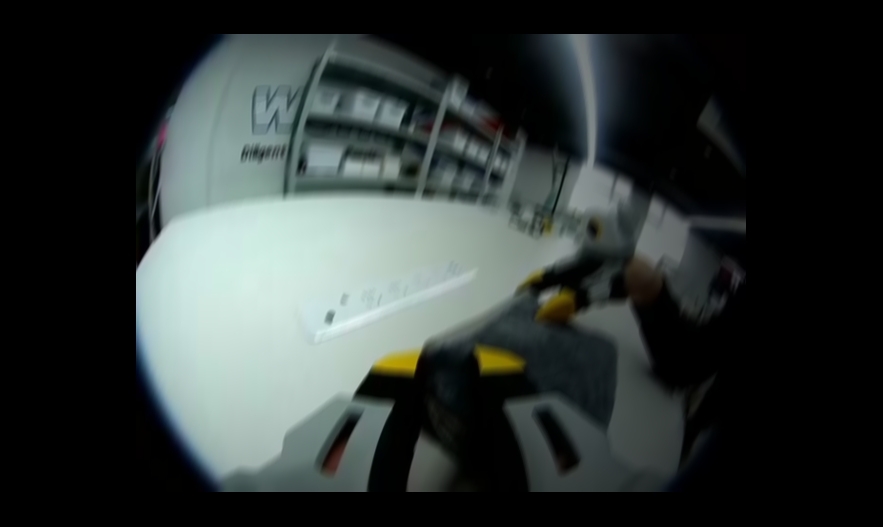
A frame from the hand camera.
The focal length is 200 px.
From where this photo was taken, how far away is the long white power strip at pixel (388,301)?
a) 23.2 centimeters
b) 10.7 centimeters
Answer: a)
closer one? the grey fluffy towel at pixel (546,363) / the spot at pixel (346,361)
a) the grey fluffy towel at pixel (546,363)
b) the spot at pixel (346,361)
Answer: a)
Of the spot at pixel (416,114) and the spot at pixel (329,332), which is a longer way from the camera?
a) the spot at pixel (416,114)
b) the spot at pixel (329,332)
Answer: a)
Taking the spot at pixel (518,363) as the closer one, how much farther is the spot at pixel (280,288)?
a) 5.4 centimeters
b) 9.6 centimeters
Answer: b)
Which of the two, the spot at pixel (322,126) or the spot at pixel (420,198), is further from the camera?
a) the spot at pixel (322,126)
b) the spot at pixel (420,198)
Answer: a)
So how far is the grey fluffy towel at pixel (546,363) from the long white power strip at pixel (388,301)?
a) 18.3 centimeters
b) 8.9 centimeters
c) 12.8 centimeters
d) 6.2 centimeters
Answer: a)
